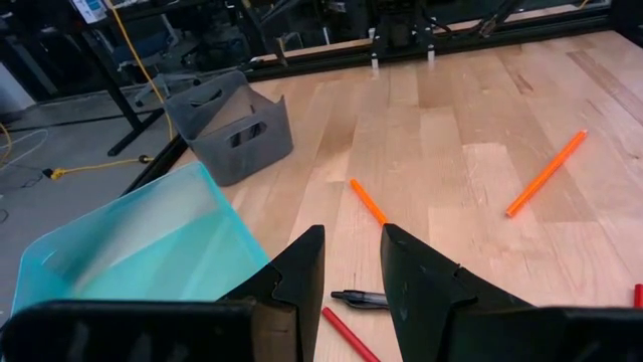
Q1. In image coordinates where y increases downward, which object has the smaller y value: the orange pencil at pixel 581,135 or the black pen at pixel 360,300?
A1. the orange pencil

Q2. A point one quarter of the way from the red pencil at pixel 338,325 toward the orange pencil at pixel 581,135 lies on which side of the red pencil at pixel 338,325, left or right?
A2. right

Q3. Which way would a fan aimed from the orange pencil at pixel 581,135 at the red pencil at pixel 338,325 push the air, right or left as seen by the camera?
A3. left

